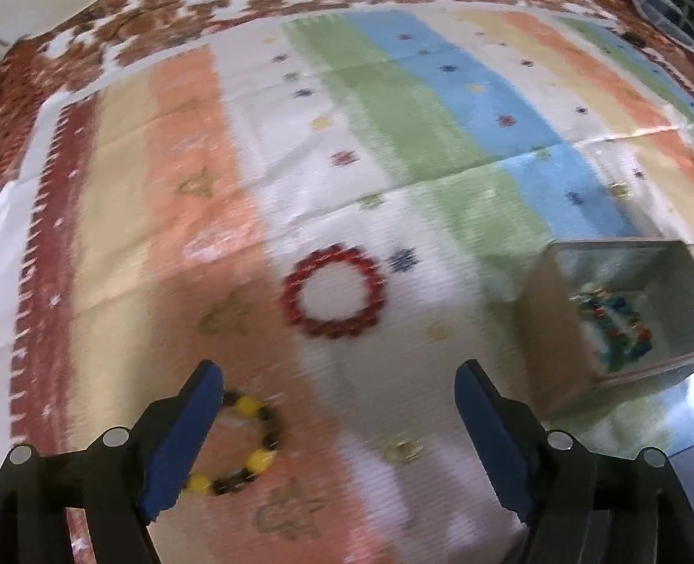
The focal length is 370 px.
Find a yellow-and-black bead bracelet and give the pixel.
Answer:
(242, 446)

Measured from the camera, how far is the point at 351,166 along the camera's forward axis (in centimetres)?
31.3

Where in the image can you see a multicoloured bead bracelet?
[612,321]

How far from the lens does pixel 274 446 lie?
19.7cm

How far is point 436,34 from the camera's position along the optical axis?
459 mm

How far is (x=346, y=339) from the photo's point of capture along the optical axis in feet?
0.774

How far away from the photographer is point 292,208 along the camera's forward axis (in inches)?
11.40

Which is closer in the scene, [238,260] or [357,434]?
[357,434]

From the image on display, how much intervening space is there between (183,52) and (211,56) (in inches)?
2.65

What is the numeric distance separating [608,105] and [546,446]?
1.791 ft

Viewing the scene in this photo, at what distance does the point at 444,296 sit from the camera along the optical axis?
251mm

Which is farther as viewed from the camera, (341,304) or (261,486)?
(341,304)

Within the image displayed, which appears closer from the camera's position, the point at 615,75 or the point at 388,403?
the point at 388,403

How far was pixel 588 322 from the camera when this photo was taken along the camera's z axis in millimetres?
233

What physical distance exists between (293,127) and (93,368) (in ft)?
0.937

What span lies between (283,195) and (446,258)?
5.57 inches

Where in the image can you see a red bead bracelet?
(333, 291)

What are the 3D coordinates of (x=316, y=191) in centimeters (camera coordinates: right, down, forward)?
(-2.6, -7.6, 29.9)

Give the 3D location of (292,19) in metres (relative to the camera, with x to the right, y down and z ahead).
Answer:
(-0.086, -0.427, 0.482)

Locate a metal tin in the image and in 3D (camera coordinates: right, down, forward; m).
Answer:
(546, 309), at (0.120, 0.017, 0.196)

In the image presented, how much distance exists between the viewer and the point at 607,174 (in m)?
0.315
